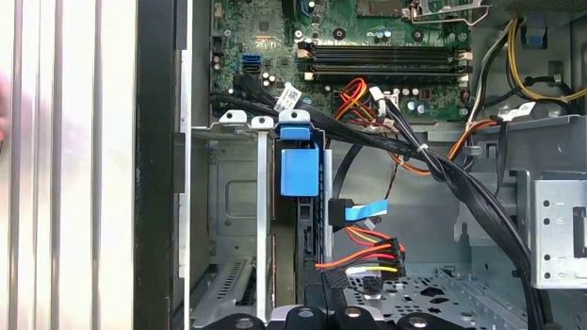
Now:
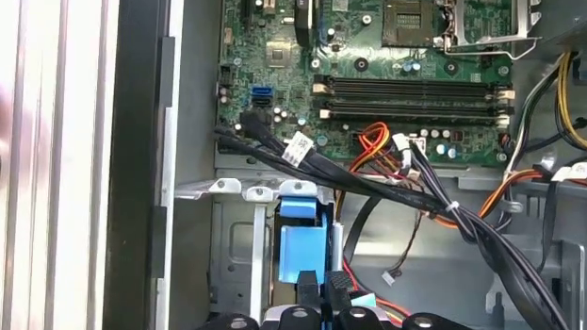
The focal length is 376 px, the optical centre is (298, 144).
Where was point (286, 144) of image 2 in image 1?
[277, 98]
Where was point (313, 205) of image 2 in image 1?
[307, 129]
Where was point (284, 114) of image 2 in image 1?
[271, 79]
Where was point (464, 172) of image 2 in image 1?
[433, 127]
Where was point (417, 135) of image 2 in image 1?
[390, 92]
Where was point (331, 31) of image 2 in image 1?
[311, 4]
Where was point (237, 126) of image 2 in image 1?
[230, 91]
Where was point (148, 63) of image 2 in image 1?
[166, 12]
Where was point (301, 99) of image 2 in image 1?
[286, 66]
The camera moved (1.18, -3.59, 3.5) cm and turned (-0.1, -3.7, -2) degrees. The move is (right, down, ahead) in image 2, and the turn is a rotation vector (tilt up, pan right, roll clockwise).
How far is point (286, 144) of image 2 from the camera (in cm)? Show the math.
Same point in image 1: (277, 98)
Lens distortion: small
With the camera's turn undone = (277, 98) rotated by (0.1, 3.7, 2) degrees = (303, 97)
Parallax in y = 97 - 144 = -47 px
Pixels from centre = 97 - 144 = -47 px
Depth = (focal length × move down - pixels from centre × move ahead) / parallax = (376 × (-3.59) - (-47) × 3.5) / (-47) = (-1349.84 - (-164.5)) / (-47) = -1185.34 / (-47) = 25.2 cm
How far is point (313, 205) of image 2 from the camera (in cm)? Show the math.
Same point in image 1: (307, 129)
Lens distortion: small
With the camera's turn undone = (307, 129) rotated by (0.1, 3.7, 2) degrees = (332, 129)
Parallax in y = 129 - 205 = -76 px
Pixels from centre = 129 - 144 = -15 px
Depth = (focal length × move down - pixels from centre × move ahead) / parallax = (376 × (-3.59) - (-15) × 3.5) / (-76) = (-1349.84 - (-52.5)) / (-76) = -1297.34 / (-76) = 17.1 cm
